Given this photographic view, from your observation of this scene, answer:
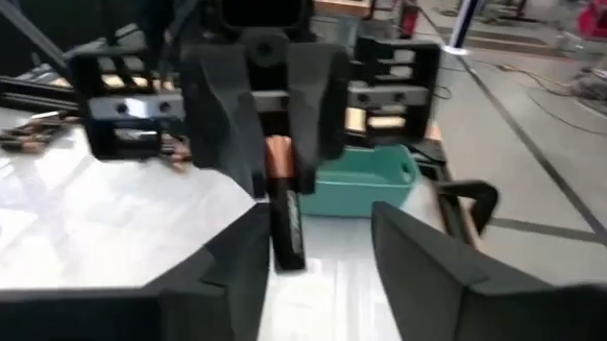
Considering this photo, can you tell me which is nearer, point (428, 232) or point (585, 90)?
point (428, 232)

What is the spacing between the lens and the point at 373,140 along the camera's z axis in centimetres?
19.9

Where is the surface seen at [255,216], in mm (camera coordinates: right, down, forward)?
(-13, 12, 92)

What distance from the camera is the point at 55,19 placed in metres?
2.579

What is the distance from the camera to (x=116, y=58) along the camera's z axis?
0.152m

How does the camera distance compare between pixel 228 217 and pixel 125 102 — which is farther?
pixel 228 217

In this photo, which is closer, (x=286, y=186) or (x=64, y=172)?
(x=286, y=186)

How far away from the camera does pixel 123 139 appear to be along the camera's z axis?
17.3cm

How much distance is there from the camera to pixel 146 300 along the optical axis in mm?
34

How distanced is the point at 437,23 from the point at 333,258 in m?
5.301

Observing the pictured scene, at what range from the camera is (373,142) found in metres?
0.200

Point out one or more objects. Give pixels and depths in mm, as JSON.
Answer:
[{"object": "battery", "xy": [286, 212], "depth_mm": 102}]

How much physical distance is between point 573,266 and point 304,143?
1.936m

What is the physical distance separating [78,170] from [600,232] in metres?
2.277

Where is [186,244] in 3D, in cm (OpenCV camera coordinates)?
(-12.8, 8.0, 36.2)

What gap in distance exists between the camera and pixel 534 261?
156.6cm

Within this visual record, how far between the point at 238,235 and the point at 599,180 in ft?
9.277

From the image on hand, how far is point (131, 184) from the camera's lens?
43.2 centimetres
